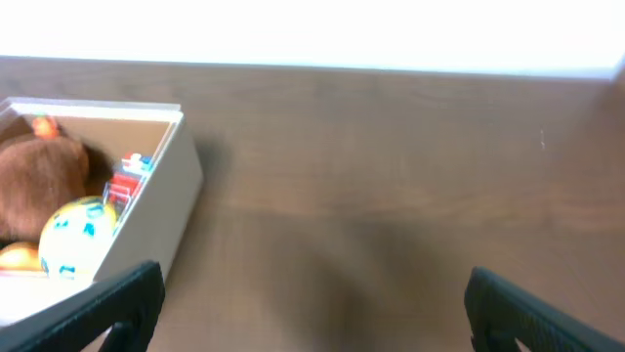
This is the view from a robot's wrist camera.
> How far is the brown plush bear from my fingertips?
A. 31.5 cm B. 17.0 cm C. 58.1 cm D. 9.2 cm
A
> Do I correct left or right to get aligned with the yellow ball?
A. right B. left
B
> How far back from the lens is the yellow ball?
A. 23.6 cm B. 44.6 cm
A
